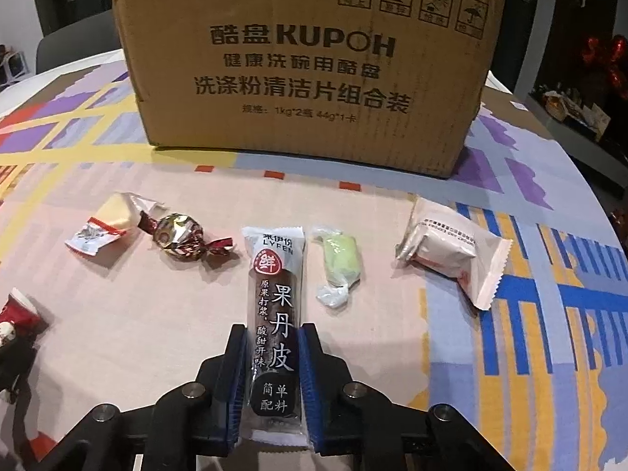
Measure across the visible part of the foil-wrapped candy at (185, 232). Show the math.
Real span ≈ 2.2 cm
Edge pixels: (173, 256), (193, 219)
Span in the image = √((193 − 173)² + (256 − 219)²) = 42 px
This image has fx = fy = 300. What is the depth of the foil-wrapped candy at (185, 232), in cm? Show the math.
Depth = focal length × real span / span in the image = 300 × 2.2 / 42 = 15.7 cm
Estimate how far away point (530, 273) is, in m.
0.142
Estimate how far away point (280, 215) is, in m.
0.173
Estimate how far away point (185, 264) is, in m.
0.154
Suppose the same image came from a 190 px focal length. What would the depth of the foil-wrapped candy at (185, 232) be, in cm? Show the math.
Depth = focal length × real span / span in the image = 190 × 2.2 / 42 = 10.0 cm
